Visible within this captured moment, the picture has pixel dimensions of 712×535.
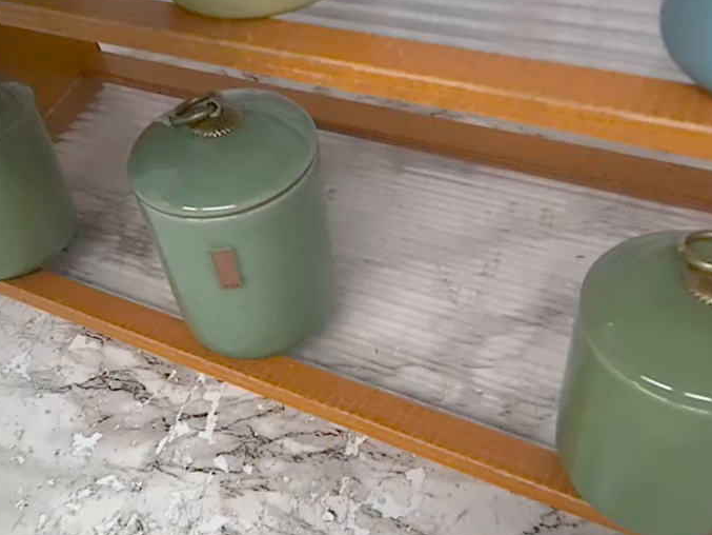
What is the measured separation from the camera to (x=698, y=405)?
0.205 metres

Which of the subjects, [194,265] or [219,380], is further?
[219,380]

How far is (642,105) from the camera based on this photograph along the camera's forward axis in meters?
0.197

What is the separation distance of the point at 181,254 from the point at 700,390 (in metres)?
0.195

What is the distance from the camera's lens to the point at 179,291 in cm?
31.3

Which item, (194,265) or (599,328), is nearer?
(599,328)

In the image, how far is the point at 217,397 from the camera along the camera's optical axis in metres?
0.346

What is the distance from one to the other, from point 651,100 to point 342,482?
19.2 cm

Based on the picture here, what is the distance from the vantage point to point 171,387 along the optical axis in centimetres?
35.4

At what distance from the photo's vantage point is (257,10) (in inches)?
9.63

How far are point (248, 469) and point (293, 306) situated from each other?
0.241 feet

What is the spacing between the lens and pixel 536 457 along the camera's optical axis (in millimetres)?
281

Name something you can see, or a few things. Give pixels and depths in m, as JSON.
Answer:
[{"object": "shelf", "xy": [530, 85], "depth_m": 0.209}]

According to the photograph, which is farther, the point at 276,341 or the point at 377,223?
the point at 377,223

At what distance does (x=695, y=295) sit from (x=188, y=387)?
237 millimetres

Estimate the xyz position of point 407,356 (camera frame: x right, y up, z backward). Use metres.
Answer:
(0.025, -0.042, -0.343)

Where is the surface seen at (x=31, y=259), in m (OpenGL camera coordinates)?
(-0.173, 0.002, -0.373)

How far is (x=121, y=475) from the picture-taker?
1.065 feet
